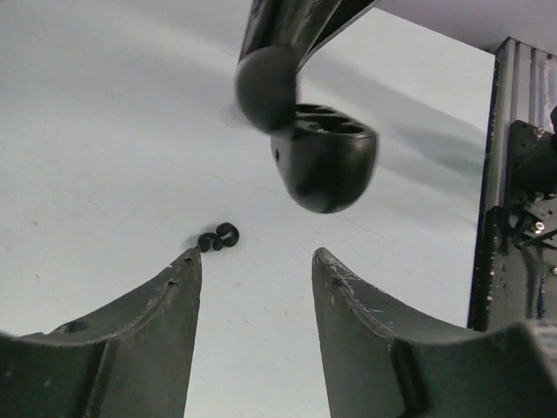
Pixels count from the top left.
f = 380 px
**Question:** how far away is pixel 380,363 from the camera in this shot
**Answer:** 6.3 centimetres

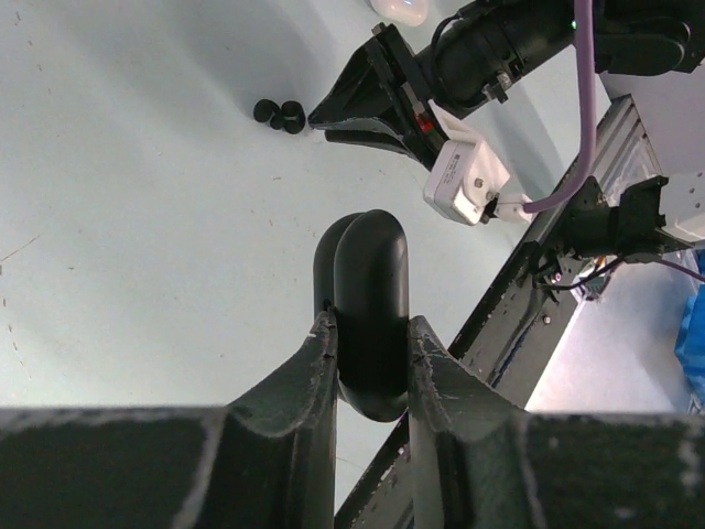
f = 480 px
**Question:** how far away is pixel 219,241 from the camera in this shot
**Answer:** 36.7 centimetres

